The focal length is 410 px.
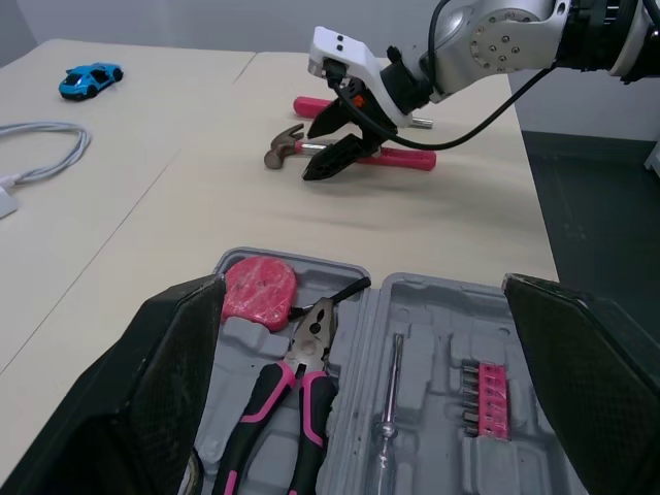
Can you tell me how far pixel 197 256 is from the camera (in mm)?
347

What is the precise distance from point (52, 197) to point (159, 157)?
0.378 feet

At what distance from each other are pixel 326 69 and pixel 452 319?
224 millimetres

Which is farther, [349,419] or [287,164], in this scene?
[287,164]

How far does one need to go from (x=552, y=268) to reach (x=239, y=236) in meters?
0.264

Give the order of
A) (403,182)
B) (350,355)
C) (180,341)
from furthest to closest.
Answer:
(403,182) → (350,355) → (180,341)

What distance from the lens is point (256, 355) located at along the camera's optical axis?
268 mm

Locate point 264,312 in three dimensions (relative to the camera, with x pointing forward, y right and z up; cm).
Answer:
(28.1, -4.8, -4.5)

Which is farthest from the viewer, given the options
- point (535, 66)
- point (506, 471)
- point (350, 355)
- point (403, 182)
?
point (403, 182)

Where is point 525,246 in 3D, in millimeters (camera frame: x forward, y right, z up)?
(345, 163, 0)

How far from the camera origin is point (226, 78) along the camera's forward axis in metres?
0.602

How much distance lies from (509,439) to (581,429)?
0.178 meters

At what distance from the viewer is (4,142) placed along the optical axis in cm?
49.6

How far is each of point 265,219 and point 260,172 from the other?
76 millimetres

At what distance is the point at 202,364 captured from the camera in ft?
0.267

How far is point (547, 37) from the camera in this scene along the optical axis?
0.290 m

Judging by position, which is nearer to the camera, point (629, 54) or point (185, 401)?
point (185, 401)

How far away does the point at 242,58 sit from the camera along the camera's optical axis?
653 mm

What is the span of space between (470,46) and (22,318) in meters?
0.407

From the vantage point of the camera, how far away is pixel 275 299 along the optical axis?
28.7 centimetres

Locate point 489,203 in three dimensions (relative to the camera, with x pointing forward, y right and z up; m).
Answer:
(0.385, 0.148, 0.042)

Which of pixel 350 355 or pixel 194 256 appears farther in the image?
pixel 194 256

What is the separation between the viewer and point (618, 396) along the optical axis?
62 millimetres
